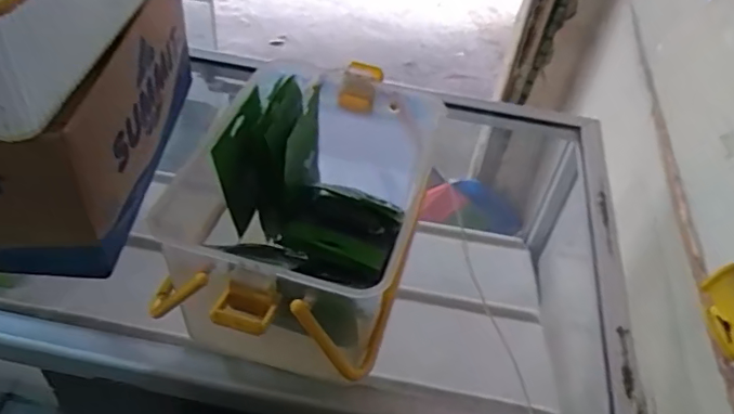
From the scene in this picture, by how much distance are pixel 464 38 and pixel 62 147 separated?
95.43 inches

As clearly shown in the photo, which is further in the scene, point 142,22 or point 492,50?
point 492,50

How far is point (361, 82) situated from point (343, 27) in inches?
80.10

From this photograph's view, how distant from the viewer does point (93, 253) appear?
55.2cm

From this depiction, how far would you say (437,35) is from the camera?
8.523 ft

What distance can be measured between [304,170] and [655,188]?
0.58 meters

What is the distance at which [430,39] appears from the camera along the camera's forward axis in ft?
8.60

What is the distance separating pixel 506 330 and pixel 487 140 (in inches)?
33.41

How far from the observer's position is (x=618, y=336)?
0.61 metres

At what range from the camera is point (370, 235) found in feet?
1.98

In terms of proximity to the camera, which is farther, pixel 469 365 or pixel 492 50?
pixel 492 50

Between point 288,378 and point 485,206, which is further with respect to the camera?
point 485,206

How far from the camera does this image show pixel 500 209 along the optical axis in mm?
1686

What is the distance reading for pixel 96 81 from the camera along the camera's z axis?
19.13 inches

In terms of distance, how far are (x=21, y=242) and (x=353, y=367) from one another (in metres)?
0.31

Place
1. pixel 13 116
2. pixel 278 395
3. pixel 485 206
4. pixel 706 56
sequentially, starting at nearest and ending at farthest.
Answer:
pixel 13 116, pixel 278 395, pixel 706 56, pixel 485 206

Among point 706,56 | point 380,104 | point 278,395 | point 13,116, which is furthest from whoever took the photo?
point 706,56

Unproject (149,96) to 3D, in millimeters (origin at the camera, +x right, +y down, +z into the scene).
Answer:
(-224, -113, 628)

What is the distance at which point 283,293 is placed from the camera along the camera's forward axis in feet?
1.44

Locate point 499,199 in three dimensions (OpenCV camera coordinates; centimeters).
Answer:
(36.7, -1.9, 168.4)

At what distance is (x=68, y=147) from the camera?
0.47 meters

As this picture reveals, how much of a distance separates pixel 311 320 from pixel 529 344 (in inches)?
20.12

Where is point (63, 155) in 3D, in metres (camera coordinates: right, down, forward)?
(-0.234, -0.040, 0.469)
